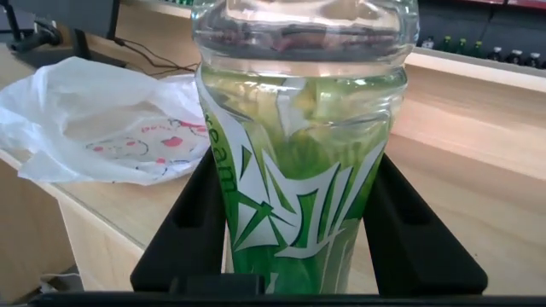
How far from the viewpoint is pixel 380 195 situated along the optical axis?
0.091 m

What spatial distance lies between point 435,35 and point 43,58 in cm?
108.3

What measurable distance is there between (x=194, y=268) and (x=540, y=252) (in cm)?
46.7

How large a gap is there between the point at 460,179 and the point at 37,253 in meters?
1.483

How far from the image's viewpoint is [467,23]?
681 millimetres

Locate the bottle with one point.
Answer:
(304, 153)

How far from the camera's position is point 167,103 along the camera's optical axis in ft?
1.786

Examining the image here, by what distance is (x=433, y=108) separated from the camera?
0.532 m

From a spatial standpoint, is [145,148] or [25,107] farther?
[145,148]

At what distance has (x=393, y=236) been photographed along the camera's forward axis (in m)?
0.078

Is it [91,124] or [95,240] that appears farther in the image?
[91,124]

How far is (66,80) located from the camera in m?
0.399

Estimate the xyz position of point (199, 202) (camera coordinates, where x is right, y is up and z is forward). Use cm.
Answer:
(-2.4, -1.6, 9.0)

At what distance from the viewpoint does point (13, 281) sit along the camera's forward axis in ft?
3.580

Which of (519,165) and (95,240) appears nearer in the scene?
(95,240)

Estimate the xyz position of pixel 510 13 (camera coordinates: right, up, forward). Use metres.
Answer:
(0.557, 0.328, 0.644)

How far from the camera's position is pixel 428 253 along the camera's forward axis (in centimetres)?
7.0
